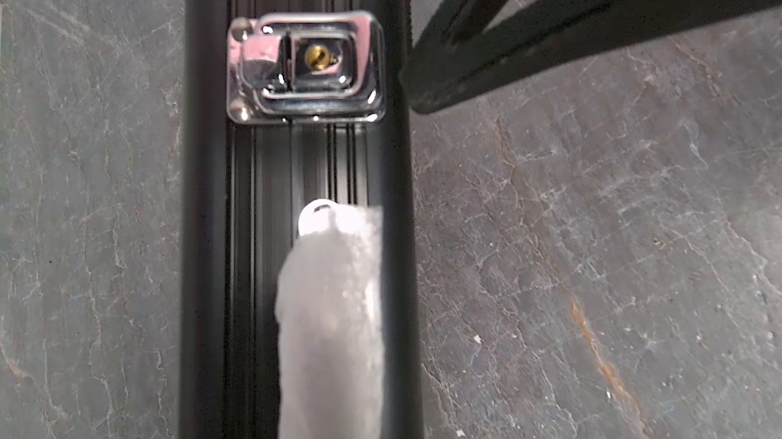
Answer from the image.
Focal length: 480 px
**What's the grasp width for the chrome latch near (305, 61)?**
about 2.6 centimeters

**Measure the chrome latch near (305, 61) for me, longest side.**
about 4.0 centimeters

